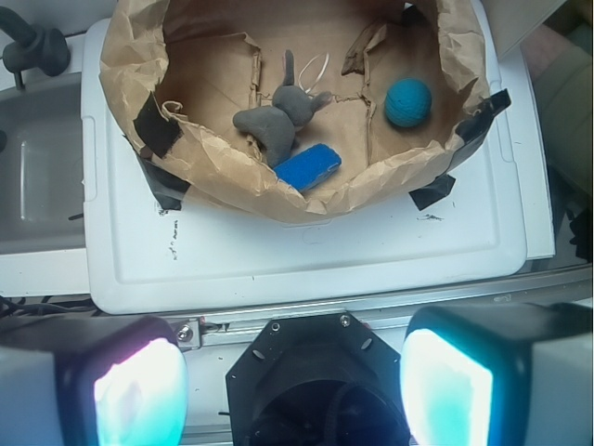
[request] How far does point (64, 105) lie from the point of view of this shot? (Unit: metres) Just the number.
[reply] 0.306
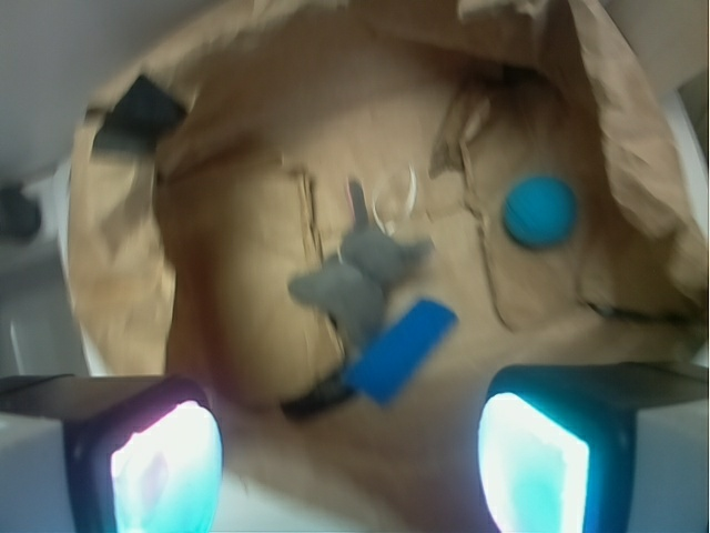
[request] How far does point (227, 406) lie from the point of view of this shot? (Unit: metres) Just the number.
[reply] 0.231
